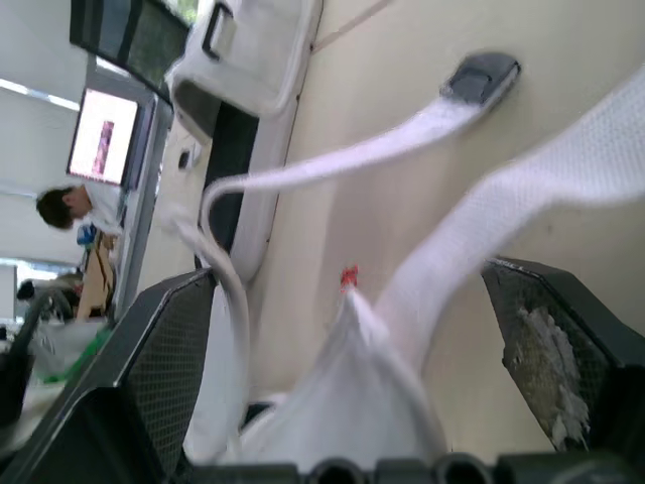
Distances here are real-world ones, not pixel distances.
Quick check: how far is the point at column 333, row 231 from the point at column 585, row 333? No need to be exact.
16 cm.
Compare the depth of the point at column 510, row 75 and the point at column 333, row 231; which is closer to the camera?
The point at column 510, row 75.
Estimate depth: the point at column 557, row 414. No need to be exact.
7 cm.
